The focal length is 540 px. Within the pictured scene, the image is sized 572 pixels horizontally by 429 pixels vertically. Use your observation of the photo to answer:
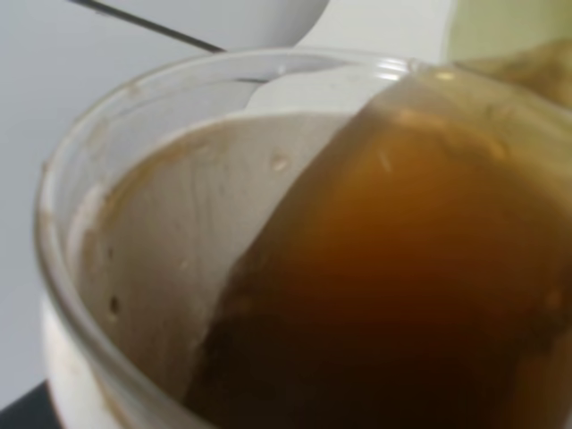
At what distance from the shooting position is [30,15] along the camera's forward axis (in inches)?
10.37

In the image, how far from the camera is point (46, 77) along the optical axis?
0.283 meters

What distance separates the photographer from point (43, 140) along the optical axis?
299 mm

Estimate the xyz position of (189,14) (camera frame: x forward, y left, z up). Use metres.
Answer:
(0.312, 0.055, 0.112)

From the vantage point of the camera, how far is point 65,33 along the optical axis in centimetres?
27.7

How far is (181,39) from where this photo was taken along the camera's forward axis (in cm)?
32.1

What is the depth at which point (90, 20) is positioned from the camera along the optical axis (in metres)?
0.282

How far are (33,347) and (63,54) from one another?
205 millimetres

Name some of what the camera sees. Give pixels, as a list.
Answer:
- tumbler (500, 35)
- brown beverage (403, 287)

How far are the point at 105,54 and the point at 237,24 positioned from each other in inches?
3.08

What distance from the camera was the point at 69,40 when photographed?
280 millimetres

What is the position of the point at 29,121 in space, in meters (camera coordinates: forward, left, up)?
(0.289, 0.135, 0.047)

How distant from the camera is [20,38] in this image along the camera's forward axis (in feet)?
0.873
